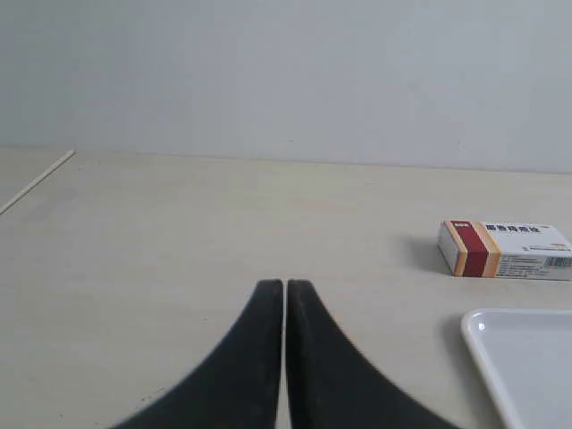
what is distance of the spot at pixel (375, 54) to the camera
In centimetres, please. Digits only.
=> 58
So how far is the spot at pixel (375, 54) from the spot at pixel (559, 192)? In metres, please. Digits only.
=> 0.31
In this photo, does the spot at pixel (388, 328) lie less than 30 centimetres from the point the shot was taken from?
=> No.
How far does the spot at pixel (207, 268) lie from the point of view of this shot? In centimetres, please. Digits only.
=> 45
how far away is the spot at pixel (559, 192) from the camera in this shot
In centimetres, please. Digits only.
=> 59
